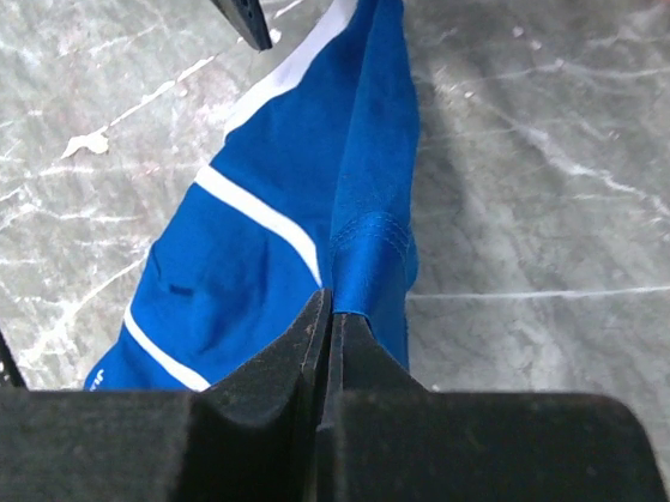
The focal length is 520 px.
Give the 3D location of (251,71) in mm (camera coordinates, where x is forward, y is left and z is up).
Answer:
(277, 45, 96)

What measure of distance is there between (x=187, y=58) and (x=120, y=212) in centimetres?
9.8

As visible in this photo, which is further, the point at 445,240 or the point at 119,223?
the point at 119,223

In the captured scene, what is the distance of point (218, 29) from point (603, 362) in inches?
10.24

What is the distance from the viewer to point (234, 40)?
27.8cm

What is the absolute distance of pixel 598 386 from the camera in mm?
246

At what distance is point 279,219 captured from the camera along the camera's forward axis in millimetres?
239

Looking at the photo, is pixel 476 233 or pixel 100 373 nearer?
pixel 476 233

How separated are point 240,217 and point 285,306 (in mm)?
50

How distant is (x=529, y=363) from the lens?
254 mm

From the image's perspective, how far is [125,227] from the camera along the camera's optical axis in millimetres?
312

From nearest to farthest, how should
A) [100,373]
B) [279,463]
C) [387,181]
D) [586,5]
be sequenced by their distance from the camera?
[279,463] < [387,181] < [586,5] < [100,373]

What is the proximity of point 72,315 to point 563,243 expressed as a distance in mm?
290

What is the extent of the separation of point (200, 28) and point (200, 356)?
0.177m

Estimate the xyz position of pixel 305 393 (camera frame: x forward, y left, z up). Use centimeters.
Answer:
(8.2, 0.5, -2.2)

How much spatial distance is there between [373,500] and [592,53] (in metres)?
0.252

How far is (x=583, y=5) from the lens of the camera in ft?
0.746

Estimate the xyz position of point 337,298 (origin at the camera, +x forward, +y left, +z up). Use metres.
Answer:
(0.134, -0.001, -0.012)

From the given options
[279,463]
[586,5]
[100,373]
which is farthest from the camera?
[100,373]

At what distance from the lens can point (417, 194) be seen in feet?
0.851

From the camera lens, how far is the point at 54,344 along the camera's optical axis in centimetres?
33.8

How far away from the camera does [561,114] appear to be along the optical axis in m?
0.236
